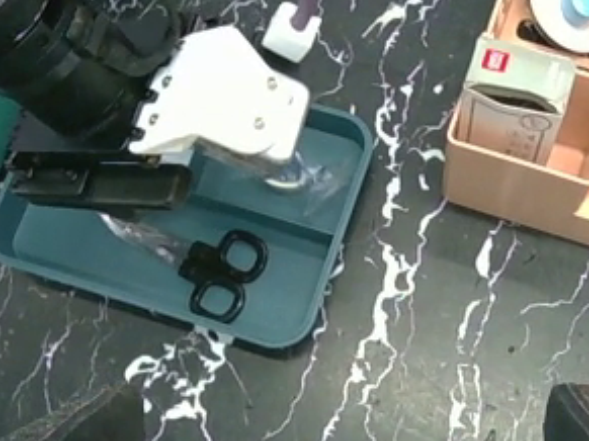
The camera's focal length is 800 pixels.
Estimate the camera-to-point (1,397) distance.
approx. 51.1 cm
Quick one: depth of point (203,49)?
approx. 37.1 cm
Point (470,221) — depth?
approx. 50.7 cm
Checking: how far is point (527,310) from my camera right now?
approx. 48.3 cm
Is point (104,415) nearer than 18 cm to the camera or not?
yes
